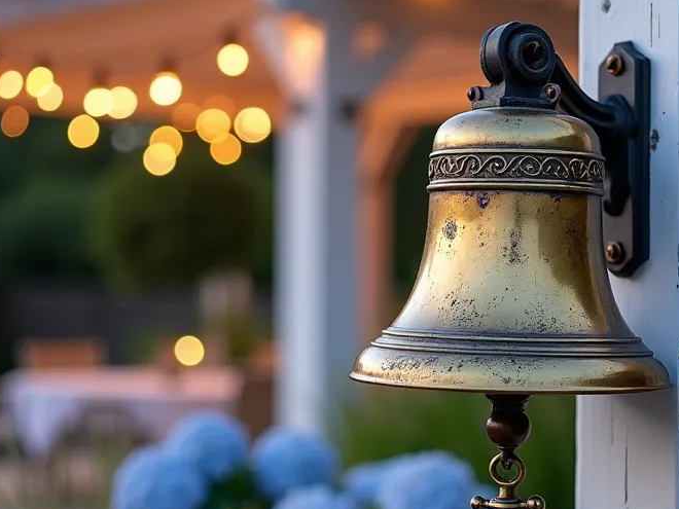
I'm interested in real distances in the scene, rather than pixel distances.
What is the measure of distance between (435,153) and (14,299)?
1433cm

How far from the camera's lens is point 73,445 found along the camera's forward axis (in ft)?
26.1

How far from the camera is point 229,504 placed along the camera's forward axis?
102 inches

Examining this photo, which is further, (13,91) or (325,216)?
(13,91)

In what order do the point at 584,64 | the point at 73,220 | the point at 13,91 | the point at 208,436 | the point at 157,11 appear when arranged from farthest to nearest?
the point at 73,220, the point at 13,91, the point at 157,11, the point at 208,436, the point at 584,64

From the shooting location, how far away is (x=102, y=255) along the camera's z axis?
1080 cm

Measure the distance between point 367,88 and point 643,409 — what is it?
12.8ft

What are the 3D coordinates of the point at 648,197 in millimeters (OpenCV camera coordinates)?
(329, -60, 1268)

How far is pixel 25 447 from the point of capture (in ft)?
25.2

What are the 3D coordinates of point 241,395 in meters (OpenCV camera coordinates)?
(-0.56, 0.80, 6.78)

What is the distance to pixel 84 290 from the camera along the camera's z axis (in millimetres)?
15376

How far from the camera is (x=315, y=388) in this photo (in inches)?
188

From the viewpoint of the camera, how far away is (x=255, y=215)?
993 cm

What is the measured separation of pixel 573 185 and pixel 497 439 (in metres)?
0.26

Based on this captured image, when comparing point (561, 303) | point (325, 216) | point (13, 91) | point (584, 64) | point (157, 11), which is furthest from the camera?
point (13, 91)

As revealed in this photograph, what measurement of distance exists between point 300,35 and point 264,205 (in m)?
8.39

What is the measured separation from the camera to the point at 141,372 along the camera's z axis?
8.28m

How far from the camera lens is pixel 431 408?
382 centimetres

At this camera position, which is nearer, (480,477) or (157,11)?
(480,477)

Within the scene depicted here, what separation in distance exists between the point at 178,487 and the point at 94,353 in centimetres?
701

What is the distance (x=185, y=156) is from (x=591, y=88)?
361 inches

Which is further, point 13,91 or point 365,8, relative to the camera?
point 13,91

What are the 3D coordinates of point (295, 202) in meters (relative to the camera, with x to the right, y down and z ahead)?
(-0.18, -0.22, 4.99)
